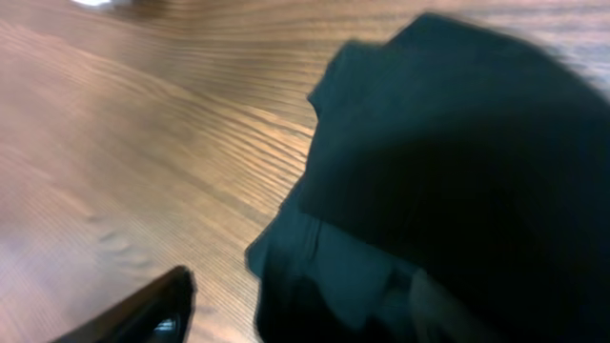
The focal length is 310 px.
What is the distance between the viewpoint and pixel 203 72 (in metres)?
0.284

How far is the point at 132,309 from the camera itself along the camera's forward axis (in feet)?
0.214

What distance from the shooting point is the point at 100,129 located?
0.349 metres

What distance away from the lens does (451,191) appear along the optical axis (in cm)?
17.9

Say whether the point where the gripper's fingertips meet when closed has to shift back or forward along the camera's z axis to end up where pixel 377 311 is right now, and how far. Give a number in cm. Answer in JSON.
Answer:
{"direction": "forward", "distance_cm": 7.8}

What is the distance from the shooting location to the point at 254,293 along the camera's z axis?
0.773 feet

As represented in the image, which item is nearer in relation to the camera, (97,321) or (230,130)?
(97,321)

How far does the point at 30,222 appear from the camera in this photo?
1.304ft

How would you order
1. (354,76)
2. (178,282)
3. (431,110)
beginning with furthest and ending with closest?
1. (354,76)
2. (431,110)
3. (178,282)

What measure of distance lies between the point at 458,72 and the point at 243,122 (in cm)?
16.2

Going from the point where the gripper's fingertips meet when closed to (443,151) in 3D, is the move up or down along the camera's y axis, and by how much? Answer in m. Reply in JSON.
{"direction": "up", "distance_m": 0.046}

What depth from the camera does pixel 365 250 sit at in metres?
0.183

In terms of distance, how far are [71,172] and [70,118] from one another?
0.071m

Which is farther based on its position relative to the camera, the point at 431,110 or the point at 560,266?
the point at 431,110

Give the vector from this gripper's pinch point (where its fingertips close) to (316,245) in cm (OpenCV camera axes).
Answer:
(0.9, 1.3, 10.0)

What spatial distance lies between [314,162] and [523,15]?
15.0 centimetres

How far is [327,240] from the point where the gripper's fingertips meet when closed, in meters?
0.100

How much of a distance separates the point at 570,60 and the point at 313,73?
152mm

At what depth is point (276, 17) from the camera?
0.253 m

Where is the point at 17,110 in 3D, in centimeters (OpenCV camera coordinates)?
(-41.7, -8.8, 44.8)

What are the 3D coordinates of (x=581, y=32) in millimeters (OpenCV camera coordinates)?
(148, -73, 162)

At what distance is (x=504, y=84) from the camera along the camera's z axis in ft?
0.577

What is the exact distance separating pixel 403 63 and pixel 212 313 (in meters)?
0.240

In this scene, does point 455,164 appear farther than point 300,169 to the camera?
No

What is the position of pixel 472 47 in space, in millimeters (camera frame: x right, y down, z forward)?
(103, -75, 186)

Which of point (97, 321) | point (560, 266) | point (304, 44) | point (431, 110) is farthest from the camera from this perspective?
point (304, 44)

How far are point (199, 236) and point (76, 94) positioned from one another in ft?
0.885
